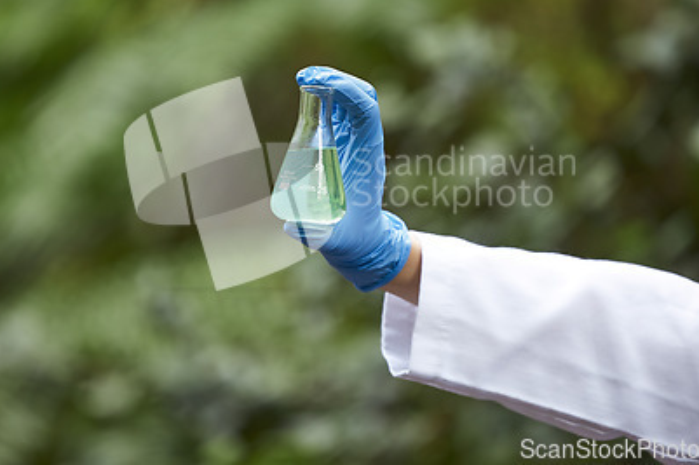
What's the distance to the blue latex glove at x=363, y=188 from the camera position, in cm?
103.2cm

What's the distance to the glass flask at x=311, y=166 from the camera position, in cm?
99.1cm

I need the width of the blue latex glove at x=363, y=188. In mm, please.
85mm

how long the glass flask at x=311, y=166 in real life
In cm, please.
10.6cm

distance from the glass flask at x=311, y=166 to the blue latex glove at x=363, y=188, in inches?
2.4in

